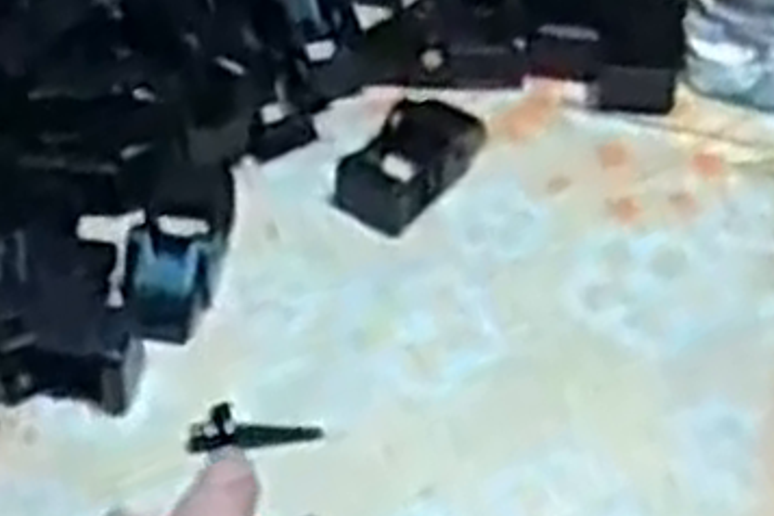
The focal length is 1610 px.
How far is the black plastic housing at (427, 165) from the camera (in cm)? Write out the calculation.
Endpoints: (459, 108), (353, 218)
True size ≈ 4.2 cm
Apparent size = sqrt((459 - 353)^2 + (218 - 108)^2) = 153 px
Distance = focal length * true size / apparent size = 1610 * 4.2 / 153 = 44.2 cm
